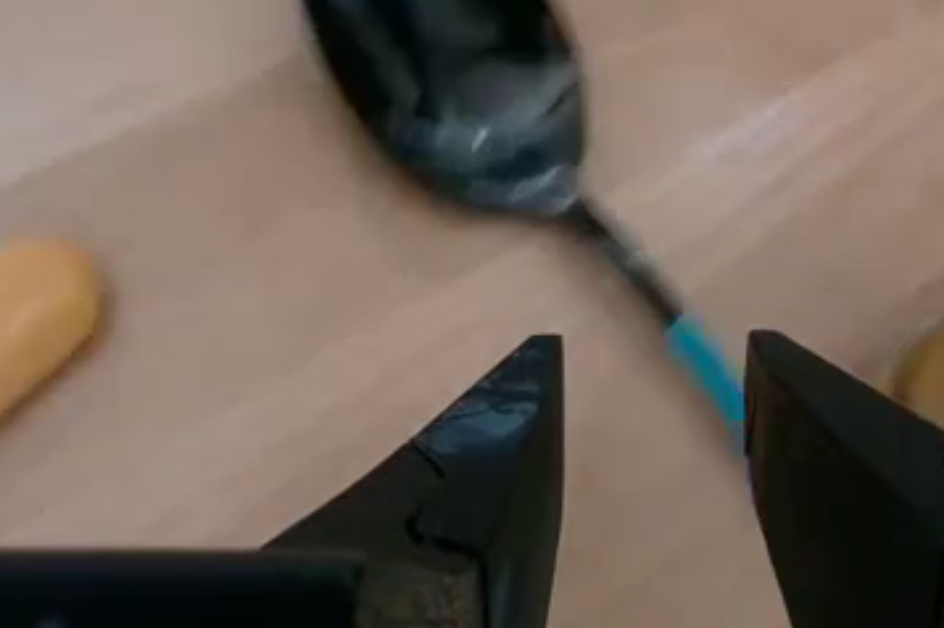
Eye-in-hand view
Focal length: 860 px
Prompt: Find the gripper-frame vertical offset from the pointing axis to the black-headed spoon near (444, 30). I need it in m. No need to be exact.
Response: Up by 0.04 metres

Prompt: Tell me the sideways offset of the black-headed spoon near (444, 30) relative to the end effector. I need it in m. No need to be exact.
Response: Left by 0.03 metres

Prompt: How far into the scene is the black-headed spoon near (444, 30), counting from the camera (m)? No need to be exact.
Response: 0.13 metres

